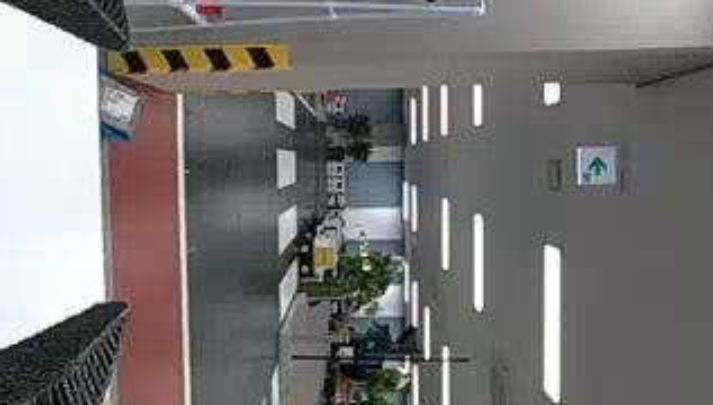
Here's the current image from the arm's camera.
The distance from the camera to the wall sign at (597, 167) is 3.0 m.
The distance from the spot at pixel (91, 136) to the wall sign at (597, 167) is 3.0 m.
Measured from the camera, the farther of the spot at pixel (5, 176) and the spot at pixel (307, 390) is the spot at pixel (307, 390).
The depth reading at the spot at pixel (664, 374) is 2.7 m.
